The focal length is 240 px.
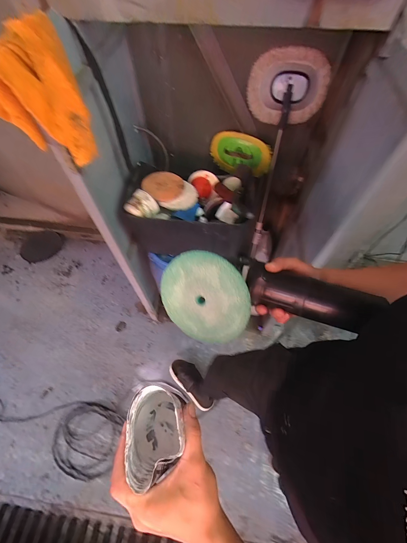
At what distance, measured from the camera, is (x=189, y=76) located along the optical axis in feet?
2.593

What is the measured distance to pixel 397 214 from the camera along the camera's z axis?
1.068 m

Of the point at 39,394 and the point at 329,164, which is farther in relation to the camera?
the point at 39,394

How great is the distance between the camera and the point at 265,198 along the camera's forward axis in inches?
42.57

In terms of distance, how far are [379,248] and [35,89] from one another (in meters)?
1.631

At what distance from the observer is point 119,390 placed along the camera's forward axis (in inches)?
46.87

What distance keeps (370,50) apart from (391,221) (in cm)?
75.3

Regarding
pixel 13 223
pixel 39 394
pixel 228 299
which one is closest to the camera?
pixel 228 299

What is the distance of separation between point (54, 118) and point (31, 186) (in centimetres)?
119.8

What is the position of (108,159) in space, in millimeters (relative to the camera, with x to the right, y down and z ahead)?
(-291, -344, 742)

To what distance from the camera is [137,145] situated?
0.961 meters

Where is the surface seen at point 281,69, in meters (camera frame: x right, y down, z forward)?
(0.236, -0.614, 0.736)

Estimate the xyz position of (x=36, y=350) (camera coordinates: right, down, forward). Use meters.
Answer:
(-0.877, 0.417, 1.272)

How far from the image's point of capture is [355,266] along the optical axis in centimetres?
142.2

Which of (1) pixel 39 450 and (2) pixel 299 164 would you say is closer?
(2) pixel 299 164

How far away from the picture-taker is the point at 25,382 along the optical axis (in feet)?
3.928

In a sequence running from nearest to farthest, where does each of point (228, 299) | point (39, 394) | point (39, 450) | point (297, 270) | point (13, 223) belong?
point (228, 299), point (297, 270), point (39, 450), point (39, 394), point (13, 223)

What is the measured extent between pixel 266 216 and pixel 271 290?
876 millimetres

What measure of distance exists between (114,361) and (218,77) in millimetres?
1294

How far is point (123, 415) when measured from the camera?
113.6 cm

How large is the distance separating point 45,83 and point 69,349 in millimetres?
1215

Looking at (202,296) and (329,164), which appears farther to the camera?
(329,164)

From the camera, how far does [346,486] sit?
0.995ft
